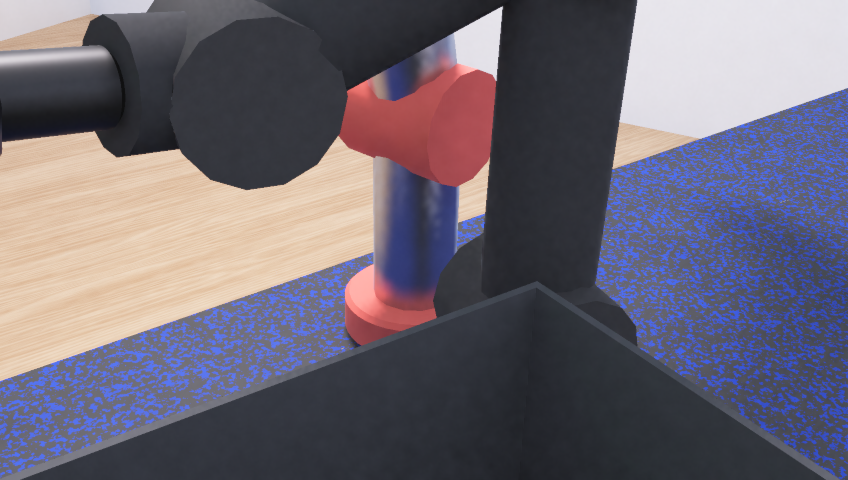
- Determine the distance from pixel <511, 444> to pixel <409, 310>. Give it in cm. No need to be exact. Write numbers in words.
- twenty-nine centimetres
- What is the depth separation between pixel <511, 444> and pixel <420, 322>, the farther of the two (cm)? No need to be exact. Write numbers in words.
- twenty-seven centimetres
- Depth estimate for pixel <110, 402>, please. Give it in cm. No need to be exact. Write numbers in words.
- seventy-three centimetres
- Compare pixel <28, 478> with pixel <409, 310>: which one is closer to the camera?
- pixel <28, 478>
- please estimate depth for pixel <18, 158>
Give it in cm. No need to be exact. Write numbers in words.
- two hundred seventy-five centimetres
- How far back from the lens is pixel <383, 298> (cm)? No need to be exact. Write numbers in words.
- eighty centimetres
